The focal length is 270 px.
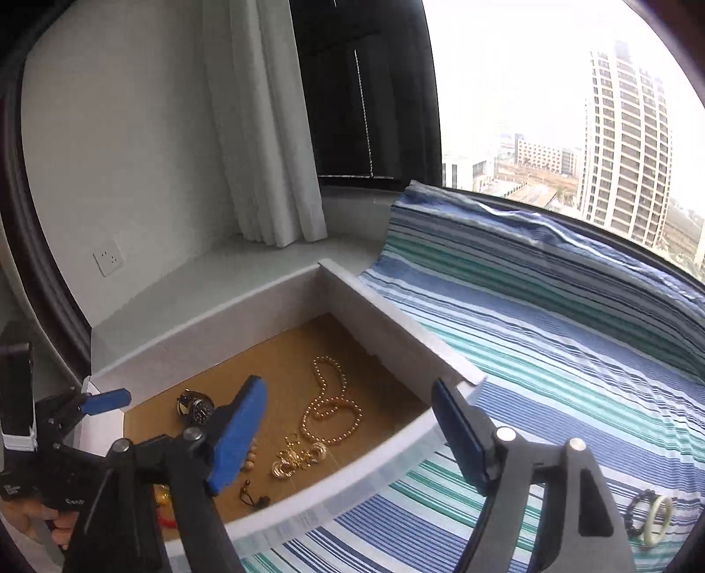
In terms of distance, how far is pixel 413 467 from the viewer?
24.9 cm

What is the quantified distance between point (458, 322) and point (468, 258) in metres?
0.152

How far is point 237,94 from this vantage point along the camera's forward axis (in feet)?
1.680

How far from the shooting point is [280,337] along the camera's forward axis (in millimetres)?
440

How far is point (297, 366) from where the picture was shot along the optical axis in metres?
0.388

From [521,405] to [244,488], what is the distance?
0.355 metres

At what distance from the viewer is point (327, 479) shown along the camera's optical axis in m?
0.171

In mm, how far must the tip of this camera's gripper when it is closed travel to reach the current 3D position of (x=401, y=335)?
175

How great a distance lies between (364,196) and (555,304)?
20.56 inches

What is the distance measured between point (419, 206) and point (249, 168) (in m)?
0.469

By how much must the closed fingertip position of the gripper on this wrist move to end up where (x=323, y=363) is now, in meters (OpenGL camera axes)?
(-0.039, -0.051, -0.259)

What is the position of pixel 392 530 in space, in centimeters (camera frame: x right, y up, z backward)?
(4.3, -22.6, -19.8)

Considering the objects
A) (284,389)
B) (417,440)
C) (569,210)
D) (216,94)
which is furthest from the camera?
(216,94)

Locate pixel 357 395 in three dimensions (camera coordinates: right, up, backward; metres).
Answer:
(0.010, -0.119, -0.338)

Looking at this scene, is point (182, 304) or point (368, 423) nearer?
point (368, 423)

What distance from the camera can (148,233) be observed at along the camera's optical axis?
0.661 m

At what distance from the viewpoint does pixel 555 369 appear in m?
0.310

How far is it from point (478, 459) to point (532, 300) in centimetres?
47.5

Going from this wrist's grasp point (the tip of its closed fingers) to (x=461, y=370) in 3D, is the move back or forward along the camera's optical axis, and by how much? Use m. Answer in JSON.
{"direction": "forward", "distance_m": 0.102}

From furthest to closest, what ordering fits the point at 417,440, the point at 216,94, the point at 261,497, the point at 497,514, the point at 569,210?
the point at 216,94 → the point at 569,210 → the point at 261,497 → the point at 417,440 → the point at 497,514

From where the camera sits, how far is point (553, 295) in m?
0.398

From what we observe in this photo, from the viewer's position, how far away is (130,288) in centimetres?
66.3

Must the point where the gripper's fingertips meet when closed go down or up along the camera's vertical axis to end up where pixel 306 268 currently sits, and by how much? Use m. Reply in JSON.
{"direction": "up", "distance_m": 0.091}

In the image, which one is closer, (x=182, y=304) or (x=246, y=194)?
(x=182, y=304)

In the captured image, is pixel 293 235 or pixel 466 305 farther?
pixel 293 235

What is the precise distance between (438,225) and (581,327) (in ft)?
1.162

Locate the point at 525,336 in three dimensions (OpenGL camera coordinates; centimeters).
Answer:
(28.5, -5.4, -37.0)
